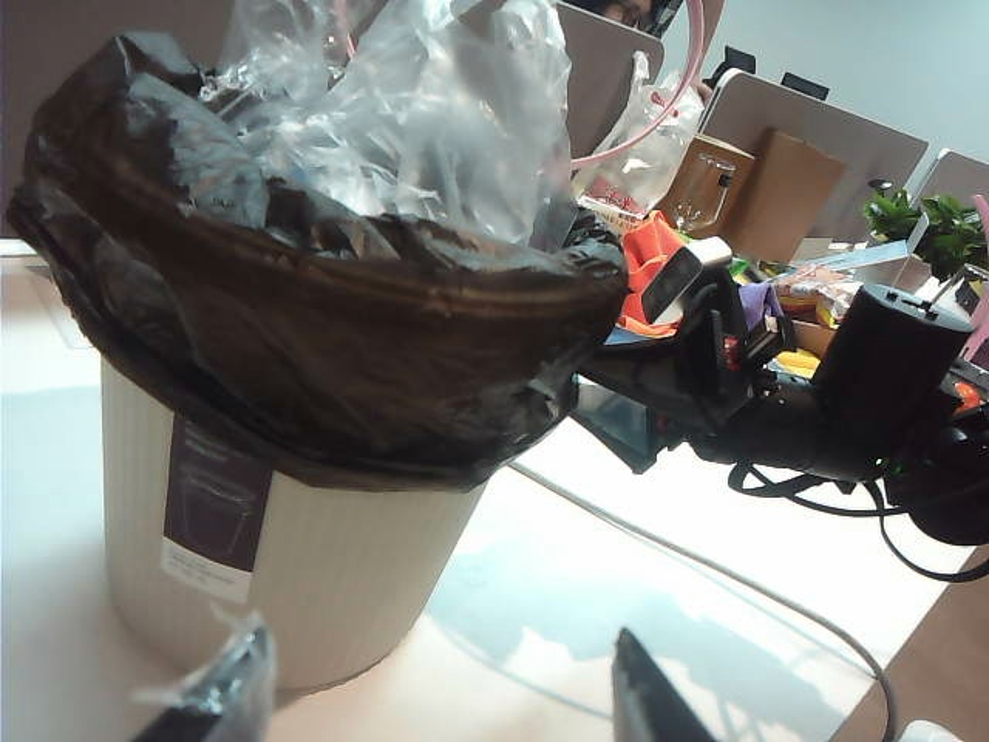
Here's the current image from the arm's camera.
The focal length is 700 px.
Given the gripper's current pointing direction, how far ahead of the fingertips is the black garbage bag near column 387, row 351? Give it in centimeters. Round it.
About 14cm.

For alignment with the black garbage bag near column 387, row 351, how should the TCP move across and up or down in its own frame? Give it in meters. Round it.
Left: 0.03m, then down: 0.03m.

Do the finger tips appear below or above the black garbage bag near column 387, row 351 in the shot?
Below.

